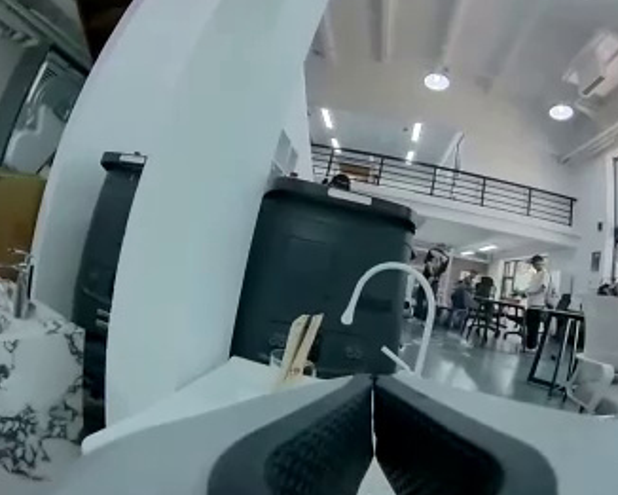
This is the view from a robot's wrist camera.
(1) distance the surface at (560, 126) and the surface at (186, 363)
Solution: 25.2 ft
(2) Which is the far one, the surface at (363, 158) or the surface at (309, 8)?
Solution: The surface at (363, 158)
(3) Which one's nearer, the surface at (363, 84) or the surface at (186, 363)?
Solution: The surface at (186, 363)
(4) Please give distance of the surface at (309, 8) from the surface at (363, 158).
Solution: 17.4 ft
(5) Estimate how far from the lens the surface at (615, 84) is.
Solution: 9.4 ft
(6) What's the distance from my viewpoint to the surface at (560, 126)?
Solution: 15.0 ft
(7) Is the gap between the camera and the surface at (400, 19) smaller than 30 ft?
Solution: Yes
